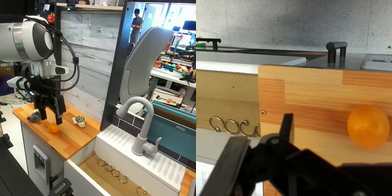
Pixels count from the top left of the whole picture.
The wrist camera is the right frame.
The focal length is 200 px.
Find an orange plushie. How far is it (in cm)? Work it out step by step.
Location: (368, 126)
Edge pixels: (346, 126), (389, 126)
Size in pixels = 389 - 346 = 43 px
Real size ≈ 4.6 cm
Distance from the camera = focal length × real size / size in pixels = 200 × 4.6 / 43 = 21.4 cm
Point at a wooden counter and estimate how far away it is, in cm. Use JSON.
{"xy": [315, 91], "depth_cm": 23.4}
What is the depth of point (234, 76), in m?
0.359
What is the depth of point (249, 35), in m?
0.830
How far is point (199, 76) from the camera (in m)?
0.381
